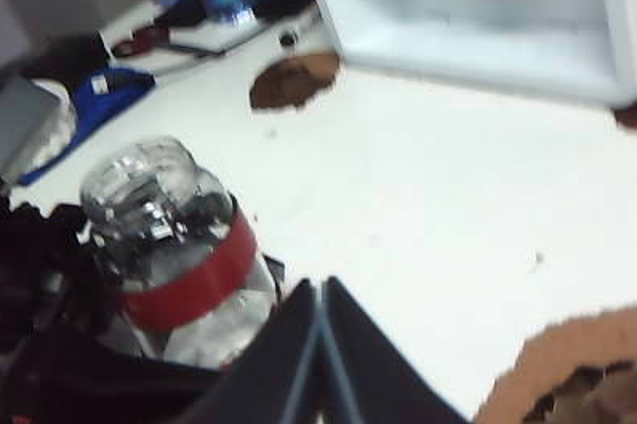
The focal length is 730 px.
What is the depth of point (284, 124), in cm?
55.2
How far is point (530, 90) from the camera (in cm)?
46.2
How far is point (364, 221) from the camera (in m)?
0.420
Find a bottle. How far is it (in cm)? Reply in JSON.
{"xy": [188, 271], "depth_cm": 27.2}
